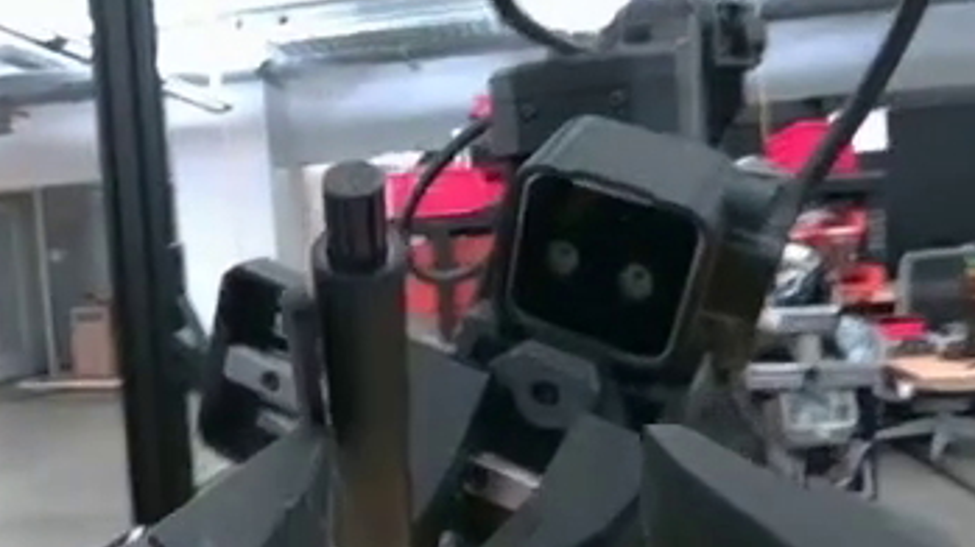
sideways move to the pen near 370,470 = left: 14 mm
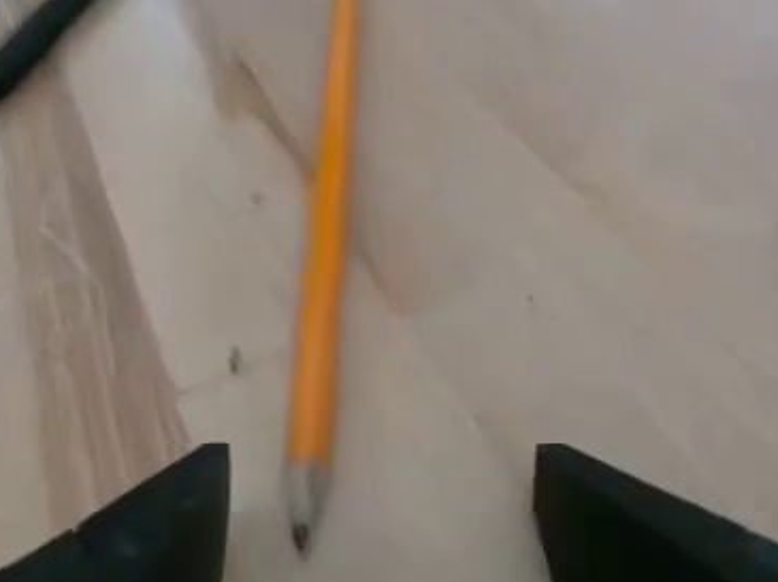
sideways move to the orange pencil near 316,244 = left: 10 mm
